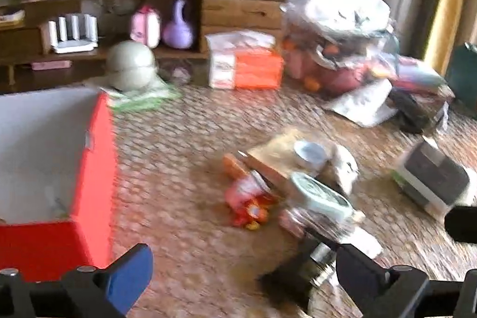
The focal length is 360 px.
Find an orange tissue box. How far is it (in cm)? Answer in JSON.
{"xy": [244, 59], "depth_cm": 61.5}
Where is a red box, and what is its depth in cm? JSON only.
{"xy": [36, 157], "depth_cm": 39.7}
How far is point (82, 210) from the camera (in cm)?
23.3
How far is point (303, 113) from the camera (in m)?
0.60
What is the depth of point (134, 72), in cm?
55.8
